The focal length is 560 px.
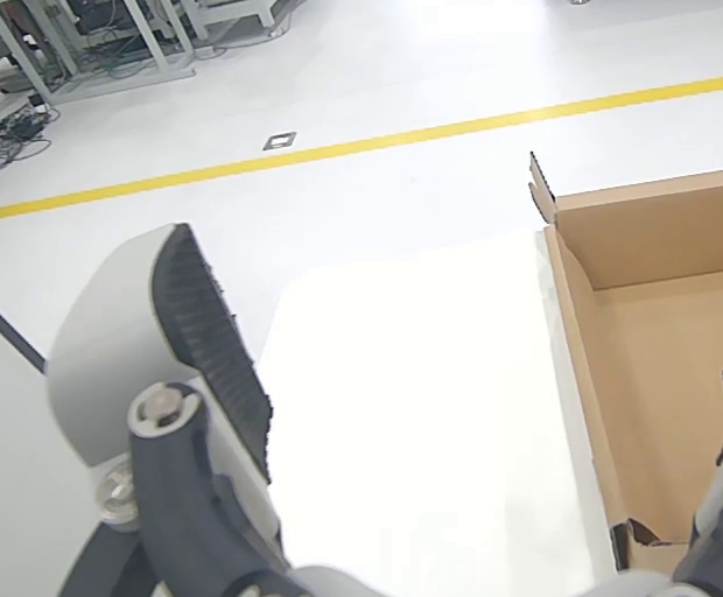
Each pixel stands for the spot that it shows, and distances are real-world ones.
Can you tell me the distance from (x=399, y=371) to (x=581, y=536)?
164 millimetres

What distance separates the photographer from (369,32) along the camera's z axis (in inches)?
119.32

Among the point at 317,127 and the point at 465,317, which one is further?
the point at 317,127

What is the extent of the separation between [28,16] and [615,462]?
454.2cm

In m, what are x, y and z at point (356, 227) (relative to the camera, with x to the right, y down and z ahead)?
(-0.015, -0.221, 1.771)

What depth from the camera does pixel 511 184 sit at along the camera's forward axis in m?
1.690

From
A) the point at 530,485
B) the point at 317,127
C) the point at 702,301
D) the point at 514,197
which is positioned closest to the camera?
the point at 530,485

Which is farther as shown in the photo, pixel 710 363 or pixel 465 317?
pixel 465 317

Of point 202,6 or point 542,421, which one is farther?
point 202,6

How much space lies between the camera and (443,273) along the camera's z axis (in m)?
0.459

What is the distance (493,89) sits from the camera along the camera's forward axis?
2177 mm

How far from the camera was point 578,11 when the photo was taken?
8.241ft

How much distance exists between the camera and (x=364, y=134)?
219.6 centimetres

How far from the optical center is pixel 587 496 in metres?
0.302

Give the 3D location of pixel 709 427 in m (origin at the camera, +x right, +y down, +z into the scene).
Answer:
(0.197, 0.076, 0.292)

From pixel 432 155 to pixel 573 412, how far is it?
171.4cm

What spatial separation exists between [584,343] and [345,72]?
2.659 m

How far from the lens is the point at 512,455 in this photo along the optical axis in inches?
13.13

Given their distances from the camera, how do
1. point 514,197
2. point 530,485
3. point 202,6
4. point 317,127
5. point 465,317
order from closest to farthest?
point 530,485 < point 465,317 < point 514,197 < point 317,127 < point 202,6

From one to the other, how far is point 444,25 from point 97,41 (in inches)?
95.80

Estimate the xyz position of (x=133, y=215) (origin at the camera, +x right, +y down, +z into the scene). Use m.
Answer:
(-0.836, -0.313, 2.228)

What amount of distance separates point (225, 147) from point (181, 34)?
1.449 metres

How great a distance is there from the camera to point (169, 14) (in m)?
3.412
